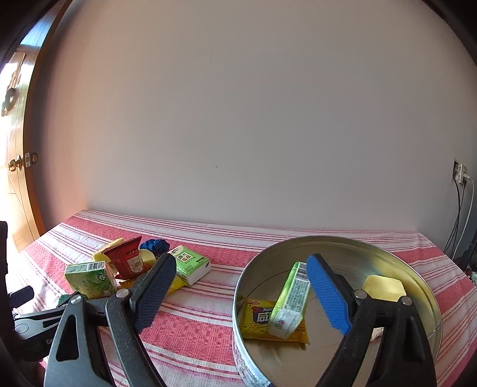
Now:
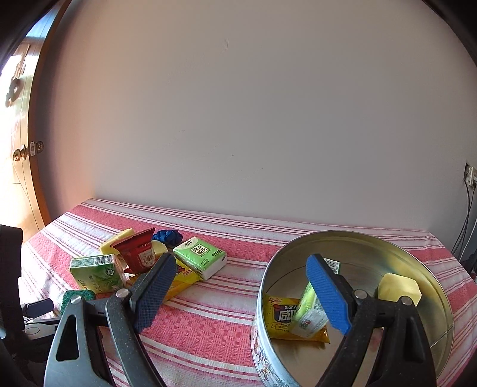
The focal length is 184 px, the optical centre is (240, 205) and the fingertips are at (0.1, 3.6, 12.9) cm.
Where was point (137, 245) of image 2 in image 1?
[126, 252]
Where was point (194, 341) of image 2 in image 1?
[178, 341]
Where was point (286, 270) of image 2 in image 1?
[268, 275]
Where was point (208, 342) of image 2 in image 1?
[191, 342]
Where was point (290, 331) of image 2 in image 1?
[267, 332]
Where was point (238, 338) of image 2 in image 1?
[219, 339]
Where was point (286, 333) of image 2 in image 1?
[264, 333]
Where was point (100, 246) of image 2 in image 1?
[93, 254]
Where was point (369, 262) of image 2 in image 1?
[351, 264]
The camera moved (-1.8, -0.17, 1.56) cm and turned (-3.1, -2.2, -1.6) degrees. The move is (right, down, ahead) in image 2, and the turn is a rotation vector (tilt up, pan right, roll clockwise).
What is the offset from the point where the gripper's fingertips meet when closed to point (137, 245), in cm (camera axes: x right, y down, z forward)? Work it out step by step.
In image 1: (126, 252)
Lens distortion: too large to triangulate
Estimated depth ≈ 19.1 cm
Right of the camera ≈ -12.2 cm
Down from the camera ≈ 4.9 cm
Offset = (right, down, depth) - fingertips = (-12.2, 4.9, 19.1) - (0.1, 3.6, 12.9) = (-12.3, 1.3, 6.2) cm
Between the fingers? no
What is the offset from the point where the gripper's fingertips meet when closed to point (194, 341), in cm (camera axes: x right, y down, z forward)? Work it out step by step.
In image 1: (178, 341)
Lens distortion: too large to triangulate
Estimated depth ≈ 14.9 cm
Right of the camera ≈ -4.8 cm
Down from the camera ≈ 14.3 cm
Offset = (right, down, depth) - fingertips = (-4.8, 14.3, 14.9) - (0.1, 3.6, 12.9) = (-4.9, 10.7, 2.0) cm
Between the fingers? no
